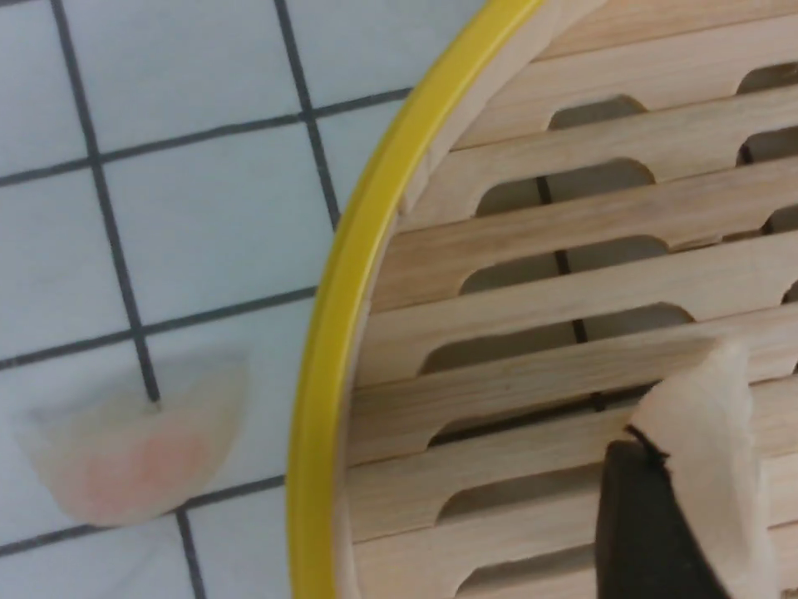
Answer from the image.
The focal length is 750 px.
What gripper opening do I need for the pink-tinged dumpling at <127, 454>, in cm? about 2.8 centimeters
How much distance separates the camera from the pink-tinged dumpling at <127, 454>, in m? about 0.173 meters
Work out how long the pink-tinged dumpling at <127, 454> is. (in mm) about 45 millimeters
